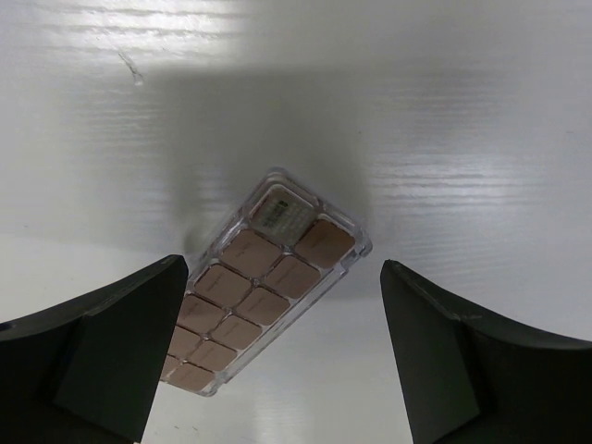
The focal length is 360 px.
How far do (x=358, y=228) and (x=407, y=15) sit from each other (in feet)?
0.259

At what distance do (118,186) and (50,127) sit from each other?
2.9 centimetres

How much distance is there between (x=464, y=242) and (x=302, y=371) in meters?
0.113

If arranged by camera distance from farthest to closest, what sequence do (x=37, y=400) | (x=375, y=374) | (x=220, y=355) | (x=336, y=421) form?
(x=336, y=421) > (x=375, y=374) > (x=220, y=355) > (x=37, y=400)

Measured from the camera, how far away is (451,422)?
8.3cm

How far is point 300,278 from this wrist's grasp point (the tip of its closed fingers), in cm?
1.0

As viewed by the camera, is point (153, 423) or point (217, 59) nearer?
point (217, 59)

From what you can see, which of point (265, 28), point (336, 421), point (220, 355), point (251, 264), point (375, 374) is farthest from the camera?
point (336, 421)

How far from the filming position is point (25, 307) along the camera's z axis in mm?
168

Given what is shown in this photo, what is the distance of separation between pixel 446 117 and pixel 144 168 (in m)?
0.111

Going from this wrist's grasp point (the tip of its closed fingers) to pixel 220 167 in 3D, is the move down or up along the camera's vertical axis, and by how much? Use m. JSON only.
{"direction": "up", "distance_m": 0.038}

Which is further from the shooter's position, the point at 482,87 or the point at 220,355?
the point at 220,355

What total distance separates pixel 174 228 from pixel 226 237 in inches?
0.90

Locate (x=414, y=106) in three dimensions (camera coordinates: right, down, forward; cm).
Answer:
(4.1, -4.1, 12.6)

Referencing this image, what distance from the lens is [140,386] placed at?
109mm

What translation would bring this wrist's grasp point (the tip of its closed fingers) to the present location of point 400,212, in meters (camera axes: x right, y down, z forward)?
(0.049, -0.022, 0.001)

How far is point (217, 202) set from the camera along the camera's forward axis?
0.464ft

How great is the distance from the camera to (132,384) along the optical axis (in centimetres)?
10.5

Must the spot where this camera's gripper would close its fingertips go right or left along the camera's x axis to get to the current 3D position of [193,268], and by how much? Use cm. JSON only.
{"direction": "left", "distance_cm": 3.8}

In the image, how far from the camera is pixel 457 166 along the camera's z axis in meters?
0.140

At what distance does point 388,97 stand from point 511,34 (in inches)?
1.67

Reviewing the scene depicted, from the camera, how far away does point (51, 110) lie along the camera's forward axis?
120 mm

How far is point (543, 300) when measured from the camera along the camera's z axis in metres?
0.185

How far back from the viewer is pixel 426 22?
4.40 inches

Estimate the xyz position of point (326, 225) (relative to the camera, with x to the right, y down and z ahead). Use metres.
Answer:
(0.012, 0.000, 0.137)

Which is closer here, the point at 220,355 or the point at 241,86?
the point at 241,86

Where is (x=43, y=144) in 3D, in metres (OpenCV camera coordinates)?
(-0.089, -0.028, 0.126)
